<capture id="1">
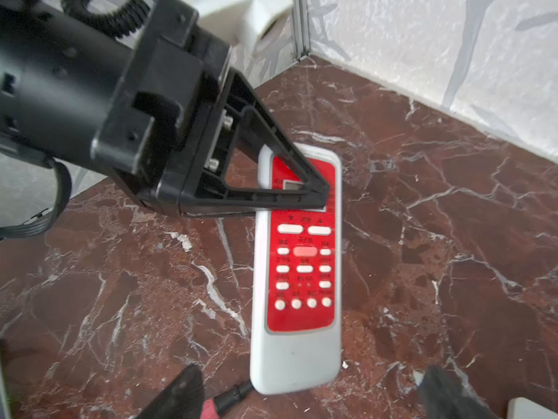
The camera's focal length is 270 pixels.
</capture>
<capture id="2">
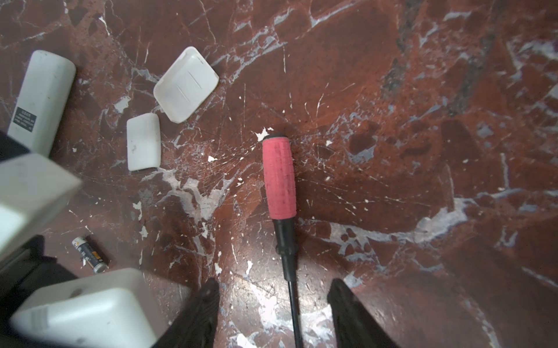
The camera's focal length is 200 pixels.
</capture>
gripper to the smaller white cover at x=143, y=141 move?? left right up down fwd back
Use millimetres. 119 left; 31 up; 119 forward
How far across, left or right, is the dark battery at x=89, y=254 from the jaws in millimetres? 177 left
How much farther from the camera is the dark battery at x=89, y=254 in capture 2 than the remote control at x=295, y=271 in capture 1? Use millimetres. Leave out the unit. 40
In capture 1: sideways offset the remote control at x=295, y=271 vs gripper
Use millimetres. 6 left
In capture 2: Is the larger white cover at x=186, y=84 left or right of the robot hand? left
